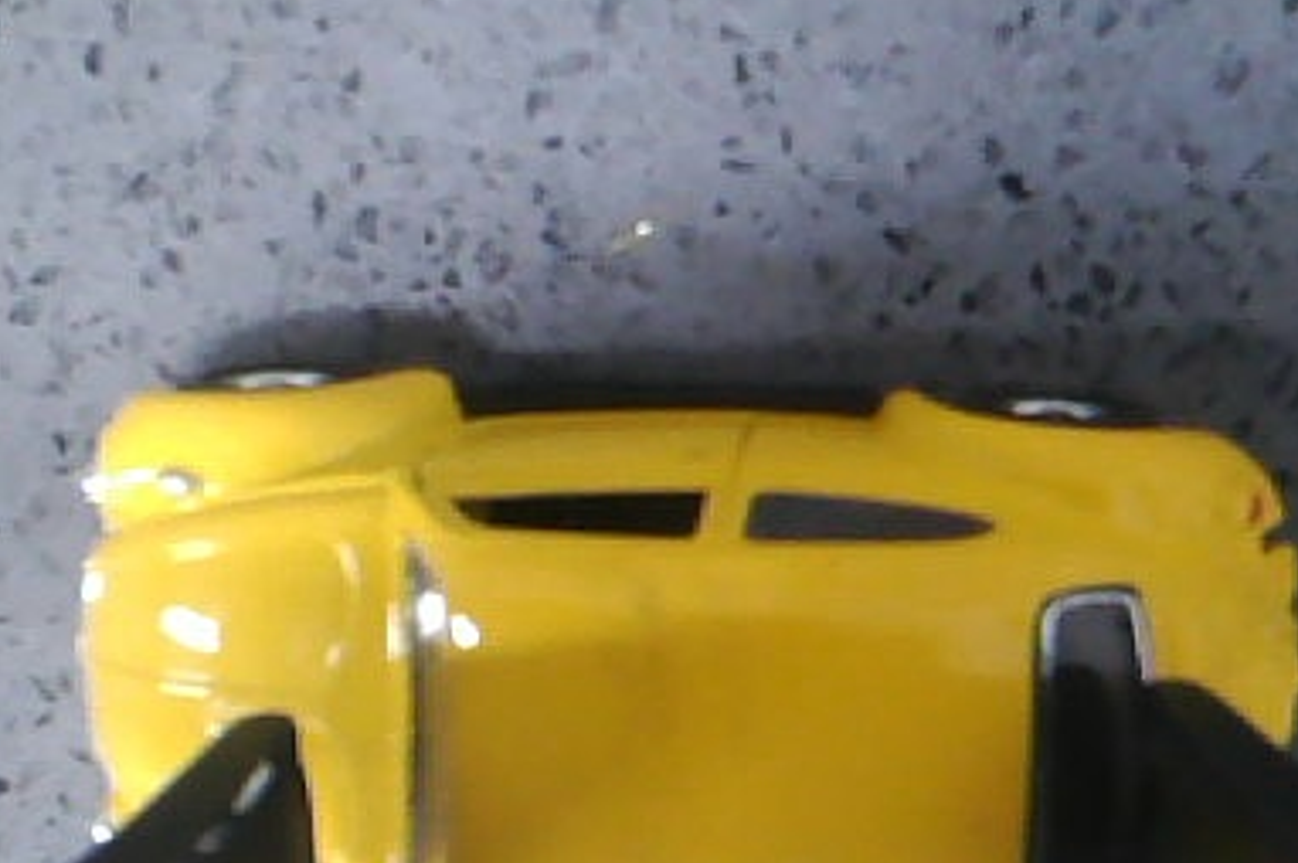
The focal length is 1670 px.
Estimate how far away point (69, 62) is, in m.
0.16
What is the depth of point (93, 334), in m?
0.16
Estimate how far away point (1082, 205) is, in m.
0.15
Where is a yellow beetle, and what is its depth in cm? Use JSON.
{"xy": [708, 698], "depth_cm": 12.0}
